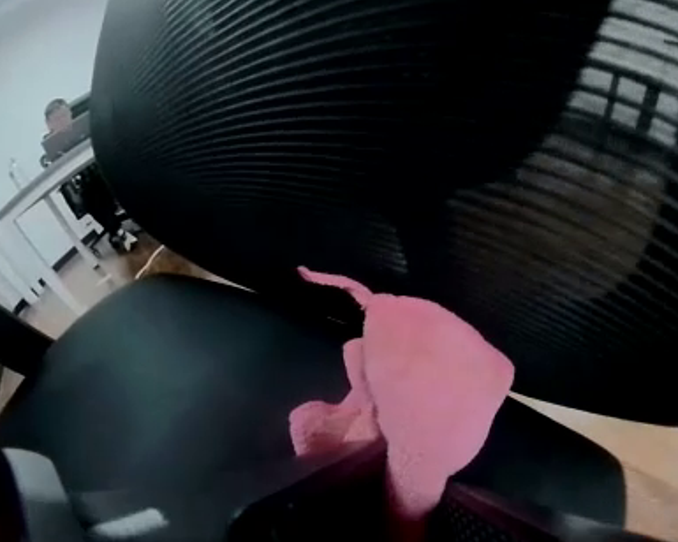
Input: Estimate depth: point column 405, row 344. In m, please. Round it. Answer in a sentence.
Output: In camera coordinates, point column 405, row 344 has a depth of 0.10 m.
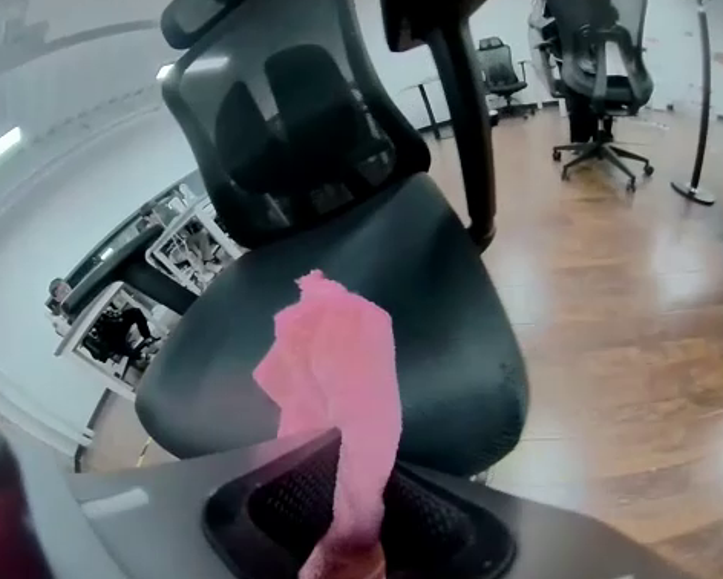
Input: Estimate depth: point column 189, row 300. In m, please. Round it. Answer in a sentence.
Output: In camera coordinates, point column 189, row 300 has a depth of 0.41 m.
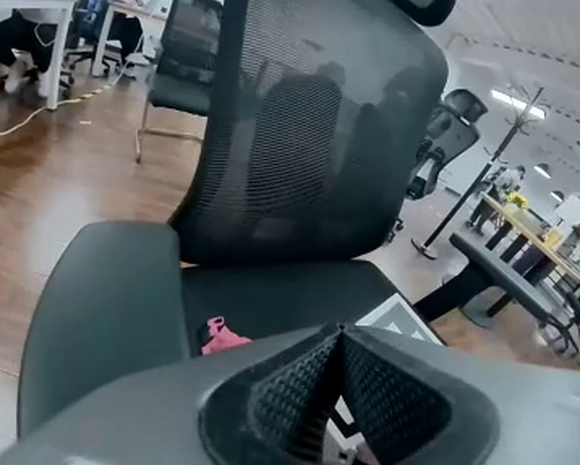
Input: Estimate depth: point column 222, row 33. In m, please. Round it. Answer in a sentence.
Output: In camera coordinates, point column 222, row 33 has a depth of 0.25 m.
